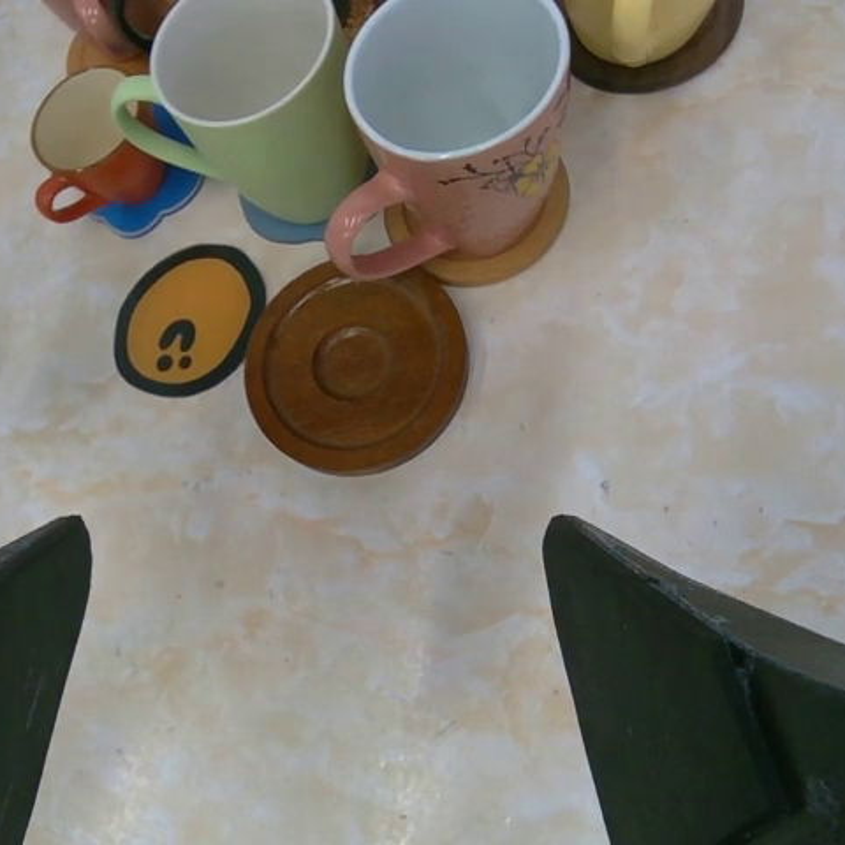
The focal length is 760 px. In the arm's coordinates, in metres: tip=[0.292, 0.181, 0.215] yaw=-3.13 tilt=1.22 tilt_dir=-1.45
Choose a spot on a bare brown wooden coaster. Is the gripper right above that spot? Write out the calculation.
Bare brown wooden coaster: at (360, 365)
Spot straight below the gripper: (455, 621)
Offset right in the image ≈ -0.039 m
Offset up in the image ≈ 0.120 m
Image right, in the arm's axes = (cos(yaw), sin(yaw)) = (cos(-3.13), sin(-3.13)) = (-1.000, -0.012)
Image up, in the arm's axes = (-sin(yaw), cos(yaw)) = (0.012, -1.000)
Move = offset right * image right + offset up * image up = -0.039 * (-1.000, -0.012) + 0.120 * (0.012, -1.000) = (0.040, -0.120) m
Target = tip + move = (0.292, 0.181) + (0.040, -0.120) = (0.332, 0.061) m
Length of the move = sqrt(0.040^2 + (-0.120)^2) = 0.126 m
Lined up (within 0.02 m)? 0.126 >= 0.02, so no
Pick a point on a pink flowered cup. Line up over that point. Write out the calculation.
Pink flowered cup: at (458, 66)
Spot straight below the gripper: (455, 621)
Offset right in the image ≈ 0.025 m
Offset up in the image ≈ 0.217 m
Image right, in the arm's axes = (cos(yaw), sin(yaw)) = (cos(-3.13), sin(-3.13)) = (-1.000, -0.012)
Image up, in the arm's axes = (-sin(yaw), cos(yaw)) = (0.012, -1.000)
Move = offset right * image right + offset up * image up = 0.025 * (-1.000, -0.012) + 0.217 * (0.012, -1.000) = (-0.022, -0.217) m
Target = tip + move = (0.292, 0.181) + (-0.022, -0.217) = (0.270, -0.036) m
Length of the move = sqrt((-0.022)^2 + (-0.217)^2) = 0.218 m
Lined up to begin with (within 0.02 m)? 0.218 >= 0.02, so no
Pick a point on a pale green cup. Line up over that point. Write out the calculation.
Pale green cup: at (250, 53)
Spot straight below the gripper: (455, 621)
Offset right in the image ≈ -0.067 m
Offset up in the image ≈ 0.244 m
Image right, in the arm's axes = (cos(yaw), sin(yaw)) = (cos(-3.13), sin(-3.13)) = (-1.000, -0.012)
Image up, in the arm's axes = (-sin(yaw), cos(yaw)) = (0.012, -1.000)
Move = offset right * image right + offset up * image up = -0.067 * (-1.000, -0.012) + 0.244 * (0.012, -1.000) = (0.070, -0.243) m
Target = tip + move = (0.292, 0.181) + (0.070, -0.243) = (0.362, -0.062) m
Length of the move = sqrt(0.070^2 + (-0.243)^2) = 0.253 m
Lined up to begin with (within 0.02 m)? 0.253 >= 0.02, so no
